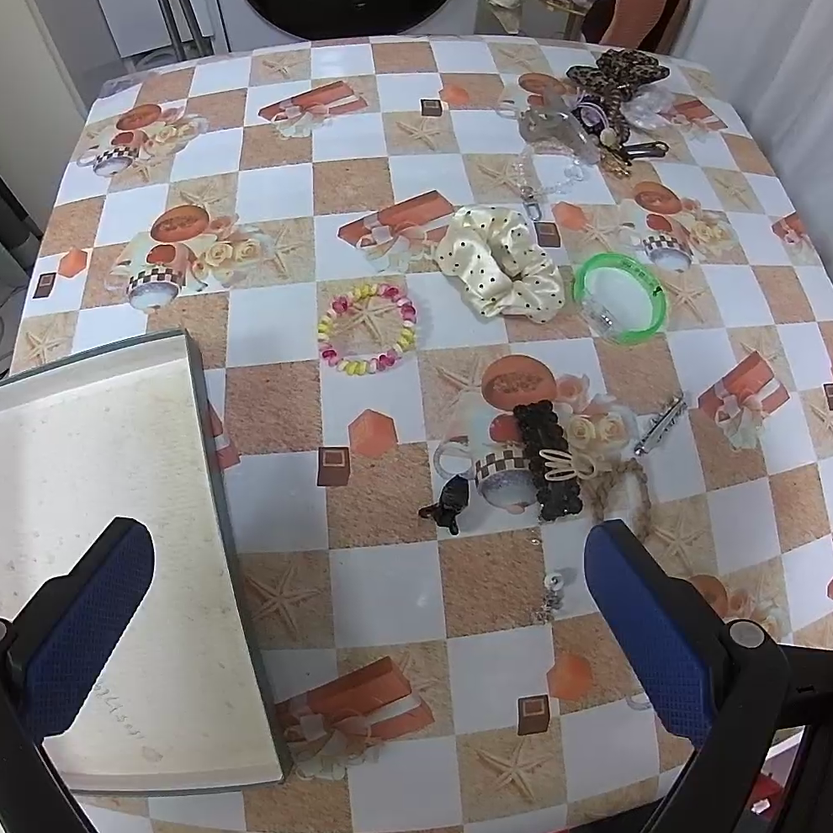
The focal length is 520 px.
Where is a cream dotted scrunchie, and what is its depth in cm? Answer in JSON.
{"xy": [499, 262], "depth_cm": 35.6}
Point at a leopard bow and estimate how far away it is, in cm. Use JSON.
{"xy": [615, 81], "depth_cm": 44.6}
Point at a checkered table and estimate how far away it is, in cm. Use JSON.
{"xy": [388, 607], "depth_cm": 29.1}
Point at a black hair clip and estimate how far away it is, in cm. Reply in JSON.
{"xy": [548, 464], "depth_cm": 30.0}
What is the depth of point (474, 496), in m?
0.315
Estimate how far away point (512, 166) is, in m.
0.426
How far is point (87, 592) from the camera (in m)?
0.078
